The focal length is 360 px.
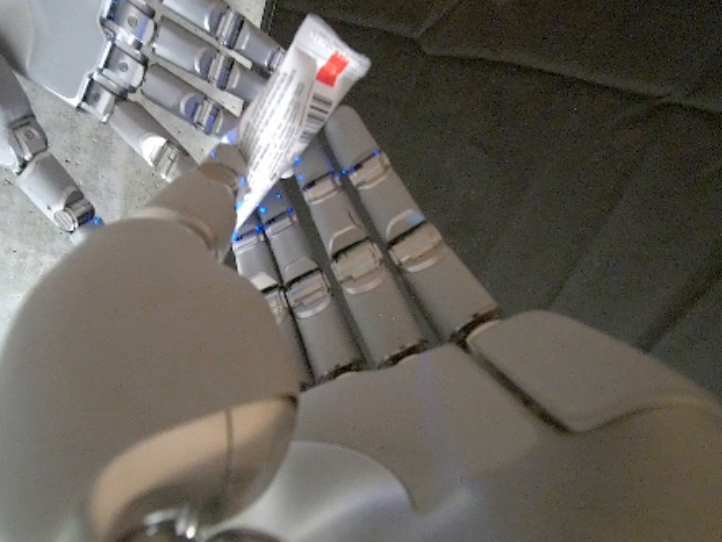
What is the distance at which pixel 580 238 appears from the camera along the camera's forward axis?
0.454 metres

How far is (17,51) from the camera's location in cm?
15.4

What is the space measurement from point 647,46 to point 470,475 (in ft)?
1.639

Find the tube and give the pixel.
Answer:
(297, 84)

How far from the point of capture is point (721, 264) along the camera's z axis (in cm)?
39.6

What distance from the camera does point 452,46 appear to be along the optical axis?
0.530 metres

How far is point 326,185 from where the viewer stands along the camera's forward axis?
131 millimetres

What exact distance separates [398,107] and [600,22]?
234 millimetres

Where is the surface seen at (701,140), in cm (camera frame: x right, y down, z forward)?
(30.3, -10.8, 40.1)

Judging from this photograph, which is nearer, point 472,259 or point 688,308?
point 688,308

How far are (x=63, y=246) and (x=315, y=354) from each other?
83.4 cm

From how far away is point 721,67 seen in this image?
1.295ft

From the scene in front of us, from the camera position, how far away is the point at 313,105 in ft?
0.408

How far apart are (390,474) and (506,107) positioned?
51.4 cm

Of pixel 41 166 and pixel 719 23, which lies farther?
pixel 719 23

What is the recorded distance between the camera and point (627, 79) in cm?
43.0

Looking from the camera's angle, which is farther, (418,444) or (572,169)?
(572,169)

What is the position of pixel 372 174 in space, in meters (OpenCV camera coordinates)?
(0.003, -0.029, 0.125)
